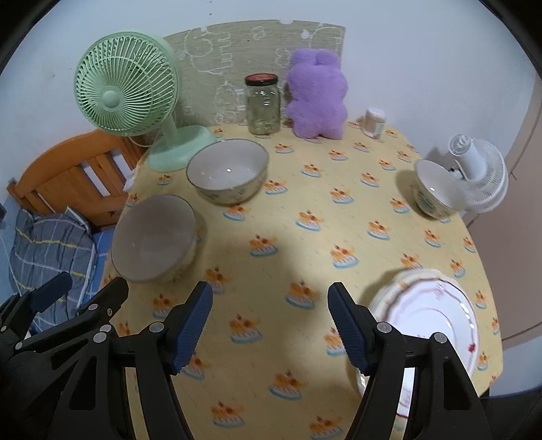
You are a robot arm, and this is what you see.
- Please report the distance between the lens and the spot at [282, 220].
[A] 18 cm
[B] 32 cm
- B
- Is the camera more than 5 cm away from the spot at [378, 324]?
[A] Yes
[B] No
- A
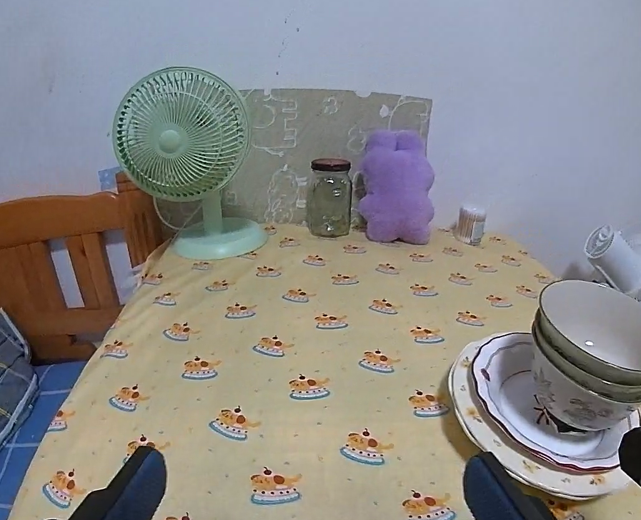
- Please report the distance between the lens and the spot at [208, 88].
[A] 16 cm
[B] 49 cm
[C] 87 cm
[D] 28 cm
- B
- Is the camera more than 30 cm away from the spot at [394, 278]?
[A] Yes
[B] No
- A
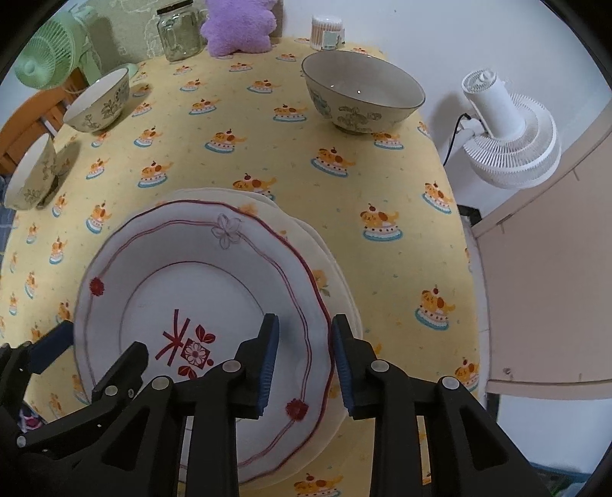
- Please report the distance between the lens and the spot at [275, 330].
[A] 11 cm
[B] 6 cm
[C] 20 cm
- A
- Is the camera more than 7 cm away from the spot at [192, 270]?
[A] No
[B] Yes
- B
